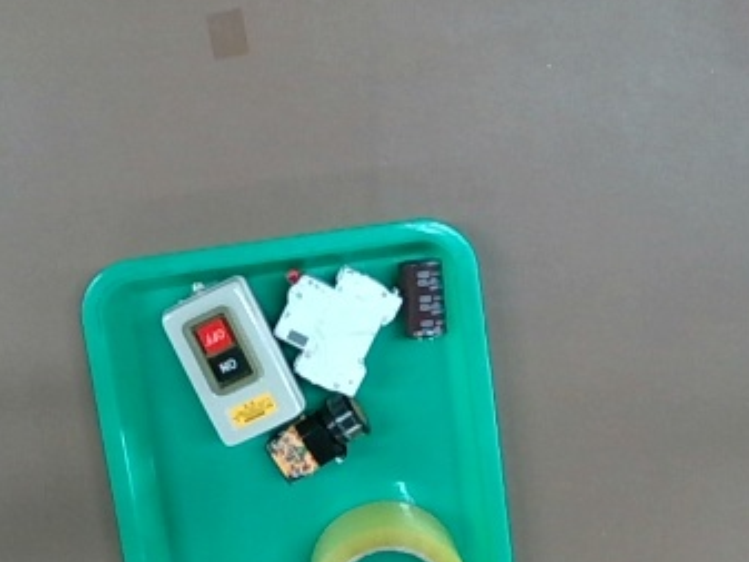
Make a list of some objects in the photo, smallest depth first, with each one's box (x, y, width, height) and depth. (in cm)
1. white plastic circuit breaker: [162, 275, 142, 171]; 54.7 cm
2. white plastic circuit breaker: [276, 267, 126, 128]; 56.1 cm
3. black cylindrical capacitor: [398, 260, 49, 80]; 56.4 cm
4. black electrical component: [267, 393, 102, 89]; 57.5 cm

